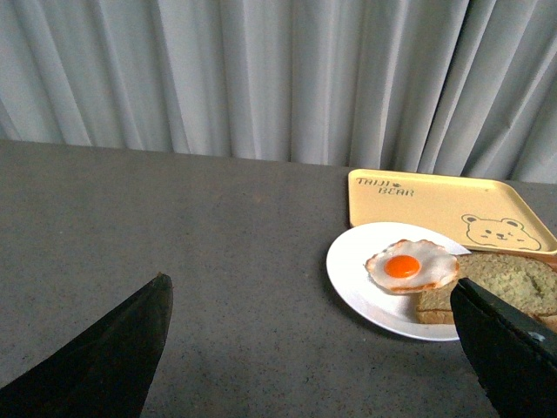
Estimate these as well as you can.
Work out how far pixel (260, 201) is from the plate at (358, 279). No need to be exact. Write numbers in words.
twenty-five centimetres
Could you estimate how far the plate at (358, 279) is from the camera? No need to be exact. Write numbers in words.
forty-four centimetres
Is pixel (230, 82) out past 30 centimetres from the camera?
yes
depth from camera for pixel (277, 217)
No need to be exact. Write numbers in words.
fifty-eight centimetres
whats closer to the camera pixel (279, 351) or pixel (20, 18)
pixel (279, 351)
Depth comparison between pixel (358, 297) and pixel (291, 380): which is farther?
pixel (358, 297)
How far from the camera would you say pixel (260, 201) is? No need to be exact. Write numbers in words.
sixty-two centimetres
